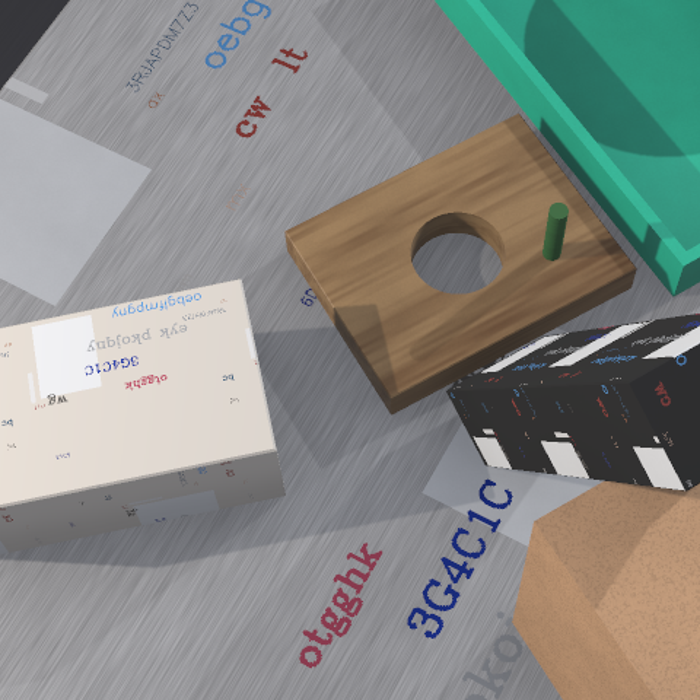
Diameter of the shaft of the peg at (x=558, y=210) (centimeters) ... 0.7
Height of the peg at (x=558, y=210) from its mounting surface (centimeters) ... 3.1
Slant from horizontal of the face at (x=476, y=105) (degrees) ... 0
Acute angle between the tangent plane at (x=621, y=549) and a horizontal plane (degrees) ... 0
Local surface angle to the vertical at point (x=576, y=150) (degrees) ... 0
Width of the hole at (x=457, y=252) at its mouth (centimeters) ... 3.7
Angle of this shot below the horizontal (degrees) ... 64
